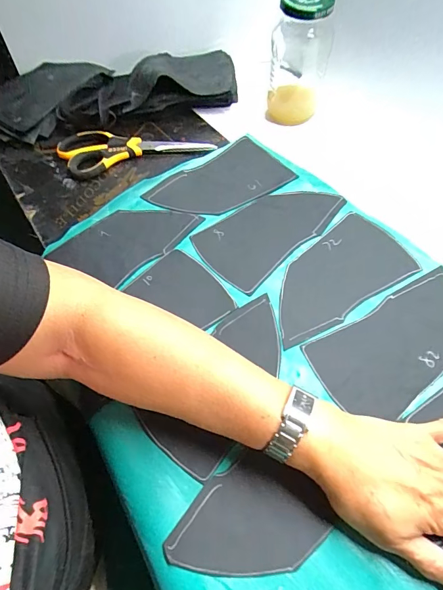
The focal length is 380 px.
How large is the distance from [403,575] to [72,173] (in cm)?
54.1

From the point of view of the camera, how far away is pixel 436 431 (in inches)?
11.73

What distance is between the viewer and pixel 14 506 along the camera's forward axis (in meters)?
0.23

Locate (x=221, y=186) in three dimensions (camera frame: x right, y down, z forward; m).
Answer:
(0.000, -0.133, 0.467)

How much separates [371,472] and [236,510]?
105mm

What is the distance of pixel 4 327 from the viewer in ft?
0.78

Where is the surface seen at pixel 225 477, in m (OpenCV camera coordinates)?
(0.003, 0.145, 0.301)

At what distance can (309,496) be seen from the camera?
0.955 ft

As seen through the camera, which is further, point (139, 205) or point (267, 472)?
point (139, 205)

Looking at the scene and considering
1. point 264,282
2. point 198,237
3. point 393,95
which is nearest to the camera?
point 264,282

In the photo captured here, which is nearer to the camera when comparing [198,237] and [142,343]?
[142,343]

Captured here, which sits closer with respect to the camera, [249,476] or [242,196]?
[249,476]

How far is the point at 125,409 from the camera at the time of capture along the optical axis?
1.082ft

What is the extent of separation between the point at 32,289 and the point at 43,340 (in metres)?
0.04

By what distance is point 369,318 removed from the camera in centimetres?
36.7

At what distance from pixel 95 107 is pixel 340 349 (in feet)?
1.58

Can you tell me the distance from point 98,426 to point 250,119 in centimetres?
45.4

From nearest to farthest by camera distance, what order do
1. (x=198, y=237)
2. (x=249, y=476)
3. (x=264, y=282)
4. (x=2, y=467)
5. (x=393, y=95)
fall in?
(x=2, y=467) < (x=249, y=476) < (x=264, y=282) < (x=198, y=237) < (x=393, y=95)

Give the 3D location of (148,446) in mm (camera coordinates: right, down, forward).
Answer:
(-61, 126, 314)

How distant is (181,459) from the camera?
30.9 cm

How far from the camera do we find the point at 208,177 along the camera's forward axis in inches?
18.83

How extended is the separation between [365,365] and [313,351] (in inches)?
1.86

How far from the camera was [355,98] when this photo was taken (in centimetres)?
52.9
